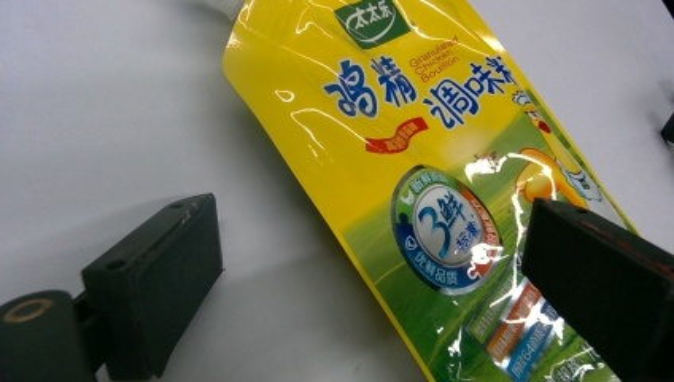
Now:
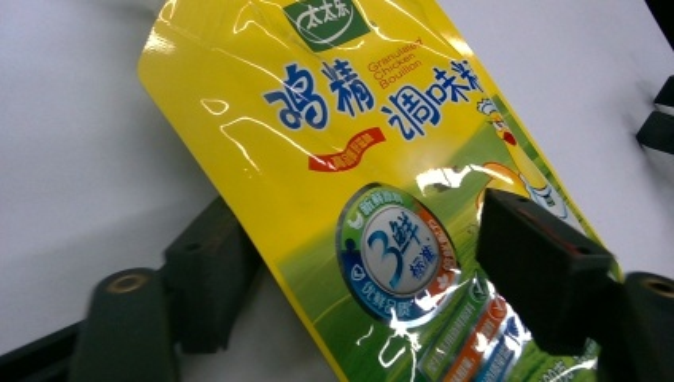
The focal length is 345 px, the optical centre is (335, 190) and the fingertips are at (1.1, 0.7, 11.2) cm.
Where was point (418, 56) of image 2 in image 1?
[455, 52]
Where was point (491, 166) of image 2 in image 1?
[529, 151]
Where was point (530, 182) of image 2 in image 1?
[565, 166]
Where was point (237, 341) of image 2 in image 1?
[300, 306]
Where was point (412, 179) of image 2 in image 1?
[454, 163]
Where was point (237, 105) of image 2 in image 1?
[302, 95]
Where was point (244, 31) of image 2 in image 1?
[305, 31]
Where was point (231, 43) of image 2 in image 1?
[294, 42]
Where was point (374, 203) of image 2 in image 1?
[423, 182]
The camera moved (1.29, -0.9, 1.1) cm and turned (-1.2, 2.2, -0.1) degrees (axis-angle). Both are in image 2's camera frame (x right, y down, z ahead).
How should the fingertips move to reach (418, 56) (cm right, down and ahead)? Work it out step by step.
In image 1: (455, 52)
Lens distortion: small
With the camera's turn undone = (455, 52) rotated by (1.2, -2.2, 0.1) degrees = (442, 46)
Parallax in x = 442 - 418 = 24 px
Pixels from centre = 442 - 335 = 107 px
Depth = (focal length * move right - pixels from centre * move ahead) / parallax = (345 * 1.29 - 107 * 1.1) / 24 = (445.05 - 117.7) / 24 = 327.35 / 24 = 13.6 cm
Right of the camera = (x - centre x) * depth / focal length = (418 - 335) * 13.6 / 345 = 3.3 cm
Down from the camera = (y - centre y) * depth / focal length = (56 - 190) * 13.6 / 345 = -5.3 cm
Offset = (right, down, depth) - fingertips = (3.3, -5.3, 13.6) - (1.1, 0.7, 11.2) = (2.2, -6.0, 2.4) cm
Between the fingers? no
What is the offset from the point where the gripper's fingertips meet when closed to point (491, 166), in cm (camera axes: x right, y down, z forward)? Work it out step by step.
In image 1: (529, 151)
Lens distortion: small
With the camera's turn undone = (529, 151) rotated by (1.2, -2.2, 0.1) degrees = (512, 145)
Parallax in x = 512 - 491 = 21 px
Pixels from centre = 512 - 335 = 177 px
Depth = (focal length * move right - pixels from centre * move ahead) / parallax = (345 * 1.29 - 177 * 1.1) / 21 = (445.05 - 194.7) / 21 = 250.35 / 21 = 11.9 cm
Right of the camera = (x - centre x) * depth / focal length = (491 - 335) * 11.9 / 345 = 5.4 cm
Down from the camera = (y - centre y) * depth / focal length = (166 - 190) * 11.9 / 345 = -0.8 cm
Offset = (right, down, depth) - fingertips = (5.4, -0.8, 11.9) - (1.1, 0.7, 11.2) = (4.3, -1.5, 0.7) cm
Between the fingers? maybe
